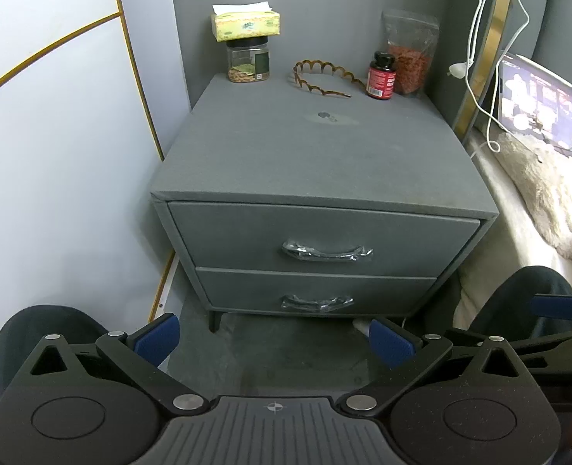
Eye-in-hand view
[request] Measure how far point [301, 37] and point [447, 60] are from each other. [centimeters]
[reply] About 36.2 cm
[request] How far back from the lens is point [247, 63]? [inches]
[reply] About 24.1 in
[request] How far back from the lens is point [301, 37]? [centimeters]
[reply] About 62.9 cm
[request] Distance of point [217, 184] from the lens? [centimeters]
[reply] About 42.5 cm
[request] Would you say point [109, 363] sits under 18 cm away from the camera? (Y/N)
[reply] Y
